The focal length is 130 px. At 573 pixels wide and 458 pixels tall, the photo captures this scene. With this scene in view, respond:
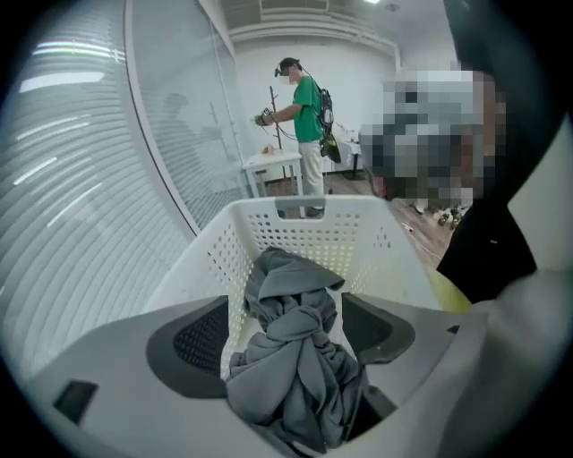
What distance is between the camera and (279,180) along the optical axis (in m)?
2.780

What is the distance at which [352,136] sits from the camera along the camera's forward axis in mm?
2178

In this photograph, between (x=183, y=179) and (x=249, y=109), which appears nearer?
(x=183, y=179)

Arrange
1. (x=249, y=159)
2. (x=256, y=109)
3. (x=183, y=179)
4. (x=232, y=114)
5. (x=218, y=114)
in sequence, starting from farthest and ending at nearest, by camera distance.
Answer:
(x=256, y=109)
(x=249, y=159)
(x=232, y=114)
(x=218, y=114)
(x=183, y=179)

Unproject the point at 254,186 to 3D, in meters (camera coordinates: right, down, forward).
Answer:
(-0.336, -0.483, 1.430)

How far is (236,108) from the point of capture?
1218 millimetres

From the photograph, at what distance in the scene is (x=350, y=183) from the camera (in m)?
2.454

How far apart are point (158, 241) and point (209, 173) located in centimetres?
45.6

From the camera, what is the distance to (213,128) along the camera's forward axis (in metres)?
0.680

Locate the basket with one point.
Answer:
[314, 234]

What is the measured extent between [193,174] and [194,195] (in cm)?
9.5

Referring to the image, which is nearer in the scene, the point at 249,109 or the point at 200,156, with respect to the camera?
the point at 200,156

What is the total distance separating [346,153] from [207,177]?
2.512 m

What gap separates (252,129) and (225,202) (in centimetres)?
192.7

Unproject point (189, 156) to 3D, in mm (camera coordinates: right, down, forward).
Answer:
(-406, -311, 461)

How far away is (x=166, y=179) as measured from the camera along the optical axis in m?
0.333

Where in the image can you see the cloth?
(296, 358)

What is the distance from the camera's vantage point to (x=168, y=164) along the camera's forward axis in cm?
34.8

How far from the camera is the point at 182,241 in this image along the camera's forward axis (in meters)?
0.443
